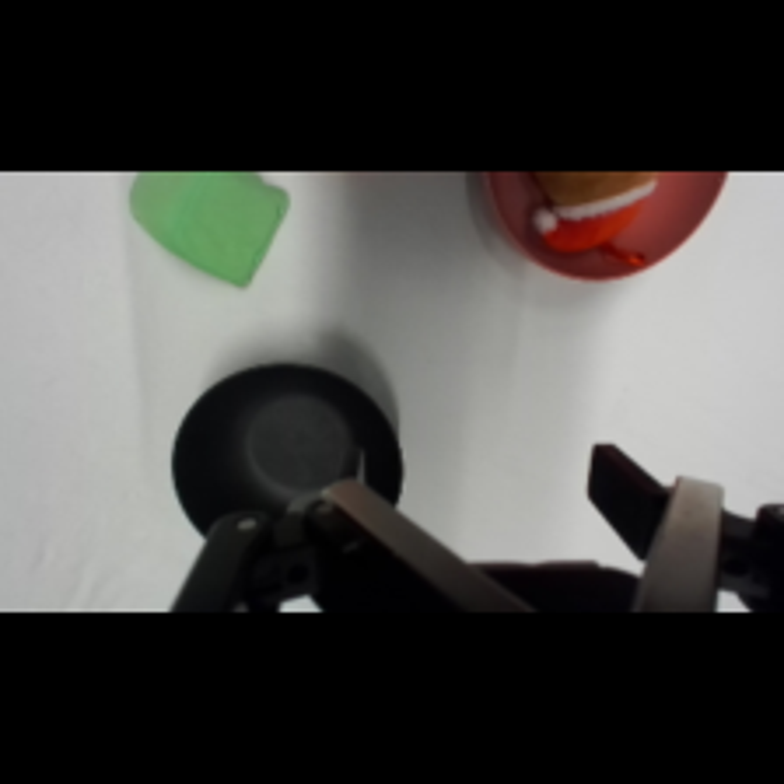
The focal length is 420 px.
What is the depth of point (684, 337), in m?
0.386
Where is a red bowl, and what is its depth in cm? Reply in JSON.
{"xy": [680, 201], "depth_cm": 31.2}
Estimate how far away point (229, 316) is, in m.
0.352
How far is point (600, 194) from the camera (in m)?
0.290
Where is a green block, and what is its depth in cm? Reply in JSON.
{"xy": [225, 225], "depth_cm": 30.8}
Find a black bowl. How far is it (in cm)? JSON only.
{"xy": [264, 439], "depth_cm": 37.5}
